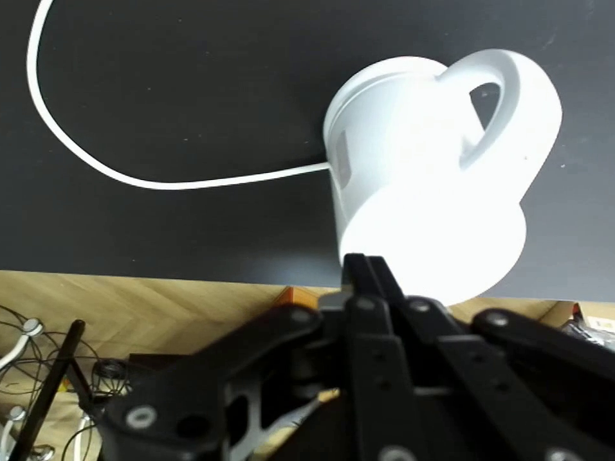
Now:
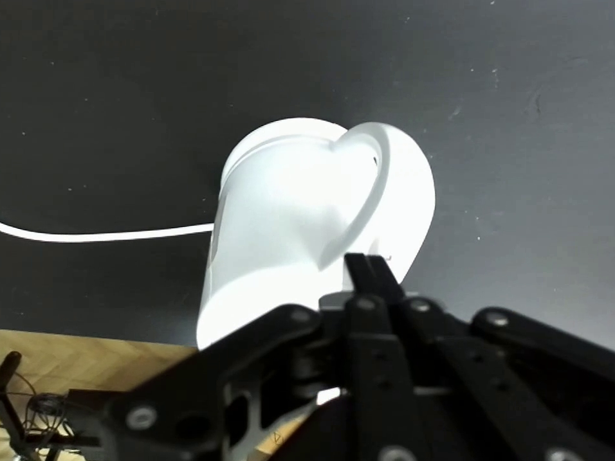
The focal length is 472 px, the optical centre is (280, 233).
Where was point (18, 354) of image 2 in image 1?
[82, 322]
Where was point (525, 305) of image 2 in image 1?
[604, 231]
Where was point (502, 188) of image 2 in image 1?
[590, 115]
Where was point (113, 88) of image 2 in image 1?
[232, 40]
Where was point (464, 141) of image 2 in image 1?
[555, 70]
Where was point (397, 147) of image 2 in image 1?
[522, 66]
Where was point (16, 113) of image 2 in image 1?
[143, 70]
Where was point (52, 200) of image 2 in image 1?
[169, 151]
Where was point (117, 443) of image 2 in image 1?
on the gripper
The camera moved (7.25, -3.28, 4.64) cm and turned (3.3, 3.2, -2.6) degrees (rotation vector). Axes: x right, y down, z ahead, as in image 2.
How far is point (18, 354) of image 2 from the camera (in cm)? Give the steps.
In image 1: (82, 322)
Lens distortion: small
With the camera's turn undone = (82, 322) rotated by (-3.3, -3.2, 2.6) degrees = (43, 343)
Parallax in x = 43 - 18 = 25 px
Pixels from centre = 43 - 280 = -237 px
Depth = (focal length × move right - pixels from centre × move ahead) / parallax = (472 × 7.25 - (-237) × 4.64) / 25 = (3422 - (-1099.68)) / 25 = 4521.68 / 25 = 180.9 cm
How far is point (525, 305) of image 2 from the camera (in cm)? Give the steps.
In image 1: (604, 231)
Lens distortion: small
With the camera's turn undone = (604, 231) rotated by (-3.3, -3.2, 2.6) degrees = (566, 271)
Parallax in x = 566 - 525 = 41 px
Pixels from centre = 566 - 280 = 286 px
Depth = (focal length × move right - pixels from centre × move ahead) / parallax = (472 × 7.25 - 286 × 4.64) / 41 = (3422 - 1327.04) / 41 = 2094.96 / 41 = 51.1 cm
